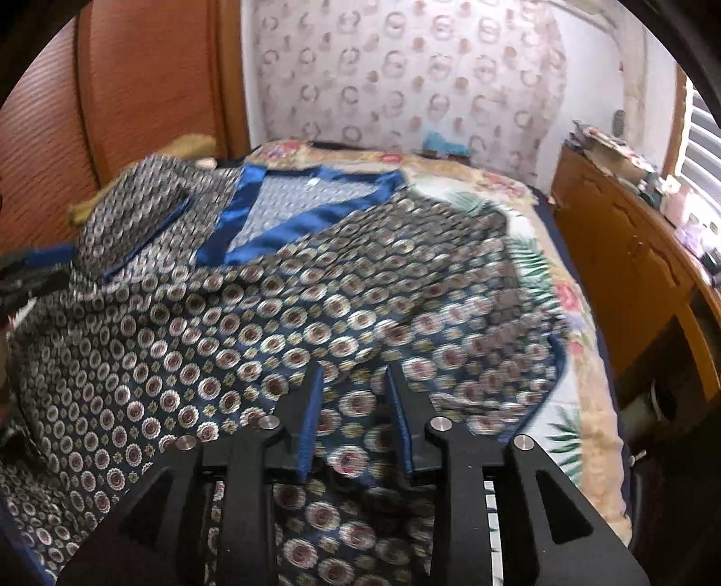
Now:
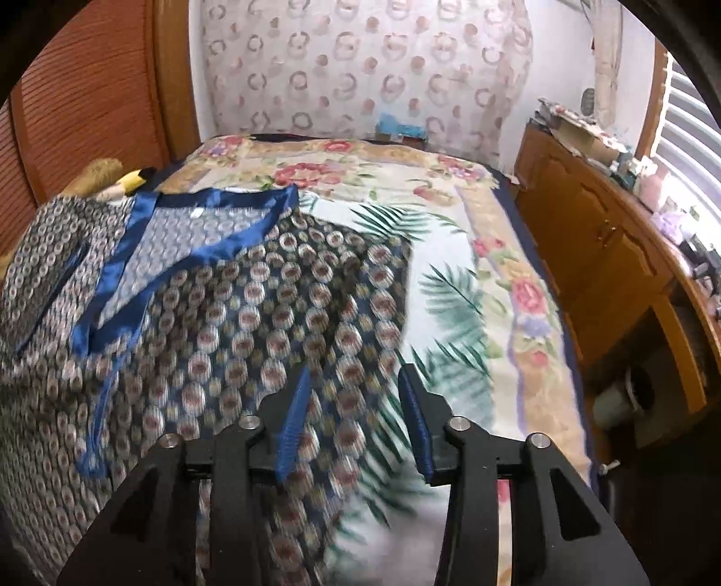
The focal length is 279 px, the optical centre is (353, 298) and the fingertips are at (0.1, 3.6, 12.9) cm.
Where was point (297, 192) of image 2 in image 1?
[402, 175]
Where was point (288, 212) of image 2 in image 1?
[402, 185]
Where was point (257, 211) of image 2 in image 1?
[371, 185]
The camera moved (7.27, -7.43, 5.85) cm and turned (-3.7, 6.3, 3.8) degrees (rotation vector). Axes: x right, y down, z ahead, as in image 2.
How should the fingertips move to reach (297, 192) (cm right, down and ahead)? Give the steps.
In image 1: (402, 175)
Lens distortion: too large to triangulate
Estimated depth: about 26.2 cm
Right of the camera: about -5.6 cm
Down from the camera: about -10.7 cm
Offset = (right, down, depth) - fingertips = (-5.6, -10.7, 26.2) - (0.1, 3.6, 12.9) = (-5.7, -14.3, 13.3) cm
Would the fingertips close on that exact spot? no
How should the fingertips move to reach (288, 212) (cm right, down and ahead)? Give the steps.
In image 1: (402, 185)
Lens distortion: too large to triangulate
Estimated depth: about 23.7 cm
Right of the camera: about -5.8 cm
Down from the camera: about -7.8 cm
Offset = (right, down, depth) - fingertips = (-5.8, -7.8, 23.7) - (0.1, 3.6, 12.9) = (-5.9, -11.4, 10.8) cm
Would the fingertips close on that exact spot? no
